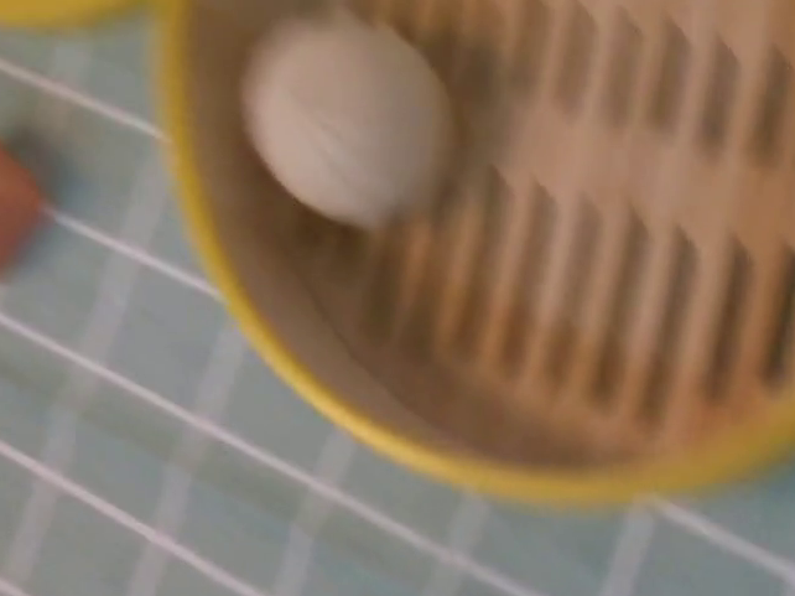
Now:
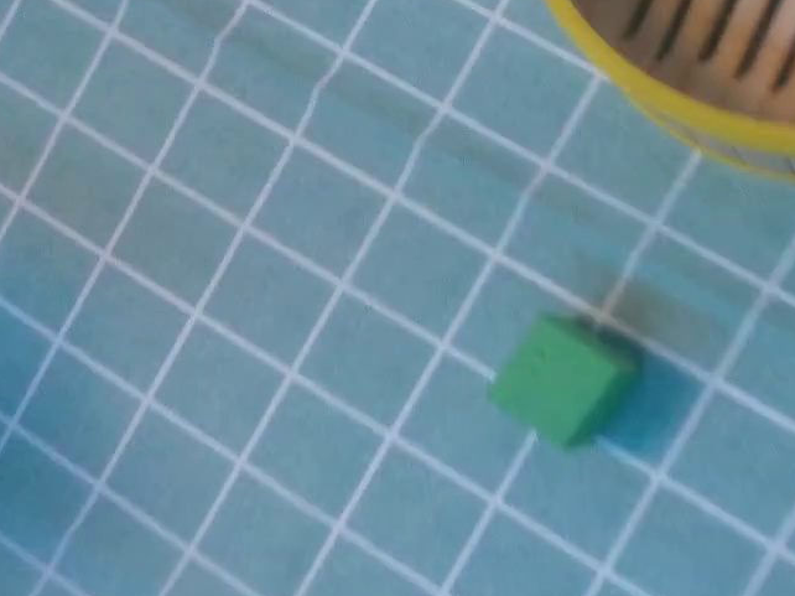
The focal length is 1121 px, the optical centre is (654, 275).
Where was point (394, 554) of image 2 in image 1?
out of view
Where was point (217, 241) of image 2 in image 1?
out of view
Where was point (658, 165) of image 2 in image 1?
hidden
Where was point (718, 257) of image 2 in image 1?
out of view
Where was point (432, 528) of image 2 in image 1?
out of view
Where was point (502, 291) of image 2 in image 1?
out of view
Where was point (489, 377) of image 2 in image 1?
out of view
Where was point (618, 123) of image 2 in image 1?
hidden
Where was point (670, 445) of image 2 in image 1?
out of view
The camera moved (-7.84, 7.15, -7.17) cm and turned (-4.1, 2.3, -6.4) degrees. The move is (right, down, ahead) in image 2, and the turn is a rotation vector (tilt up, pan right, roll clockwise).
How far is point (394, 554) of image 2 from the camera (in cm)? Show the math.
Match in image 1: out of view, so can't triangulate
Depth by eye ~ 43.0 cm
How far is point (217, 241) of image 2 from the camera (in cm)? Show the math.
Match in image 1: out of view, so can't triangulate
Depth by eye ~ 46.2 cm
